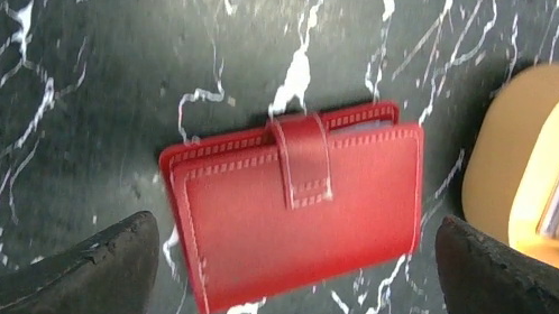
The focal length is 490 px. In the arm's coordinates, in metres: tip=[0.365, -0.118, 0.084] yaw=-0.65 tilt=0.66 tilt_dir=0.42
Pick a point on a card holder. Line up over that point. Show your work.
Card holder: at (293, 191)
Going straight down, the gripper lands at: (257, 179)
Error right in the image ≈ 0.015 m
Error up in the image ≈ -0.006 m
Image right, in the arm's axes = (cos(yaw), sin(yaw)) = (cos(-0.65), sin(-0.65)) = (0.796, -0.605)
Image up, in the arm's axes = (-sin(yaw), cos(yaw)) = (0.605, 0.796)
Move = error right × image right + error up × image up = 0.015 × (0.796, -0.605) + (-0.006) × (0.605, 0.796) = (0.008, -0.014) m
Target = tip + move = (0.365, -0.118) + (0.008, -0.014) = (0.373, -0.132) m
Length of the move = √(0.008² + (-0.014)²) = 0.016 m
Lined up already (within 0.02 m)? 0.016 < 0.02, so yes
